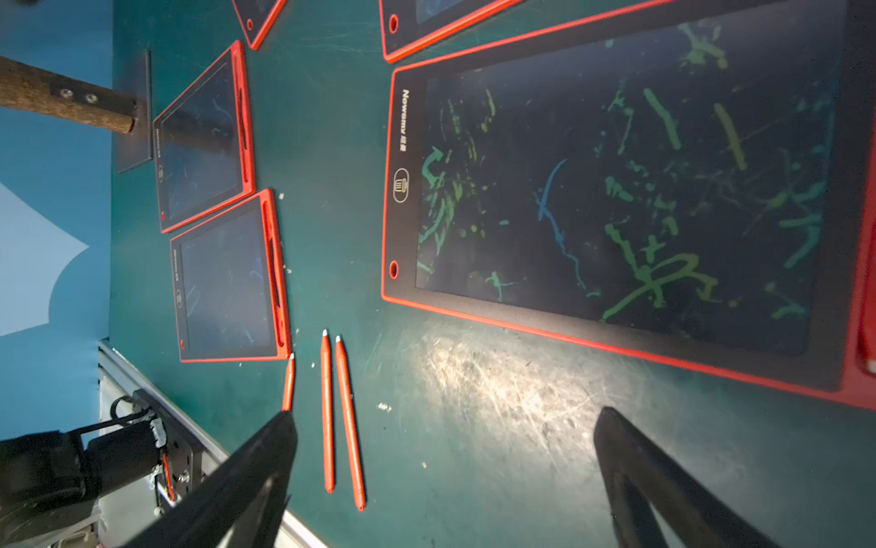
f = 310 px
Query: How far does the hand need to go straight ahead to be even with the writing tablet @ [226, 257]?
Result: Still 22.6cm.
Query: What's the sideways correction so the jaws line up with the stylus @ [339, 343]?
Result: 7.8cm to the left, roughly.
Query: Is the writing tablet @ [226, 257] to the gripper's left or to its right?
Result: Left!
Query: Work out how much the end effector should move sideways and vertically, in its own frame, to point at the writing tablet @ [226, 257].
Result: Move the gripper 22.7cm to the left and 5.8cm down.
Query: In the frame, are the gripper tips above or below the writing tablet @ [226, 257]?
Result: In the frame, the gripper tips are below the writing tablet @ [226, 257].
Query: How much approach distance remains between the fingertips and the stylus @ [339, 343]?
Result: 12.1cm from the fingertips.
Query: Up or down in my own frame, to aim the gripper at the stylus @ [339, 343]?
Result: In the gripper's own frame, pointing straight at the stylus @ [339, 343] requires the gripper to move down.
